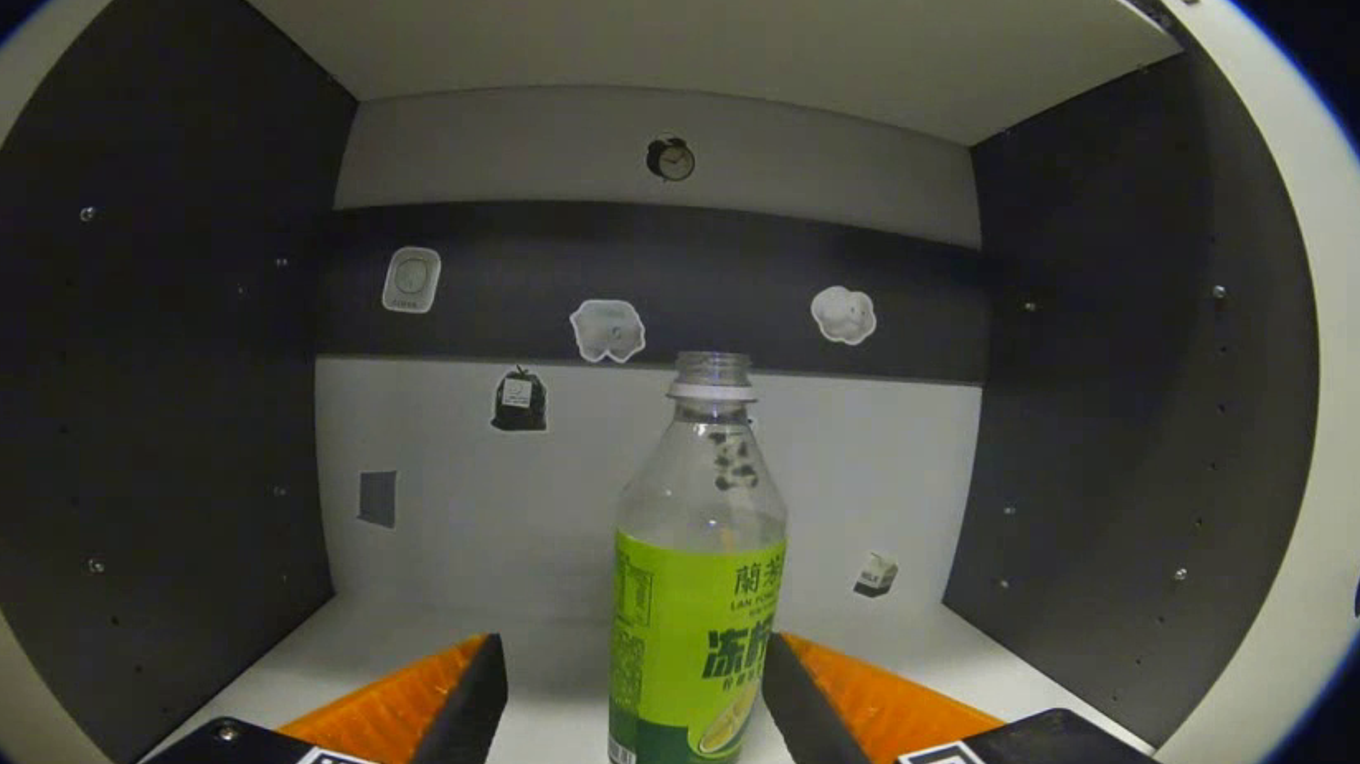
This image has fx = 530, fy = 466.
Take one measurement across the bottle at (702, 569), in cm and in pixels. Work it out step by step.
Physical size ≈ 5.3 cm
Edge pixels: (616, 565), (781, 573)
Size in pixels = √((781 - 616)² + (573 - 565)²) = 165 px
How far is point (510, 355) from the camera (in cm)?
30.8
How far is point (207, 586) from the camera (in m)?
0.185
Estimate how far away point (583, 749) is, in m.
0.202
